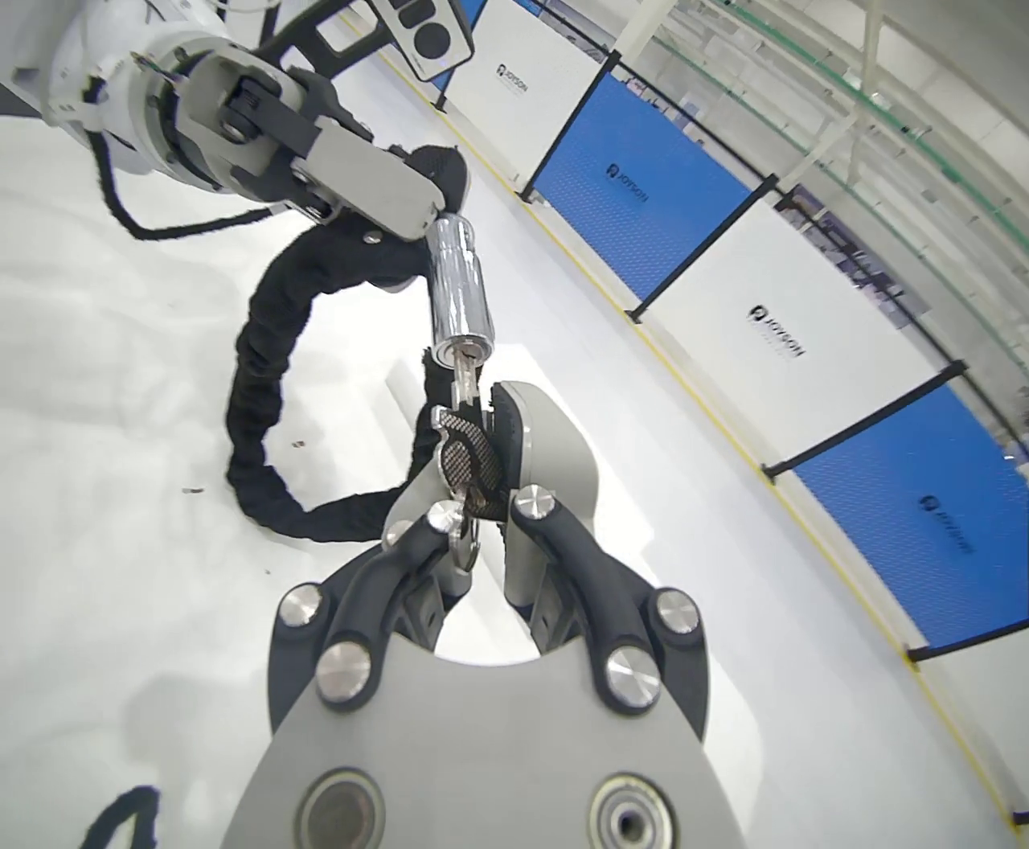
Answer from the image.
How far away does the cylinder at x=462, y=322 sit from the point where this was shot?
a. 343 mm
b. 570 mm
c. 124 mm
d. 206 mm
c

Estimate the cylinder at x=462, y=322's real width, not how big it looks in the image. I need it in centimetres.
1.8 cm

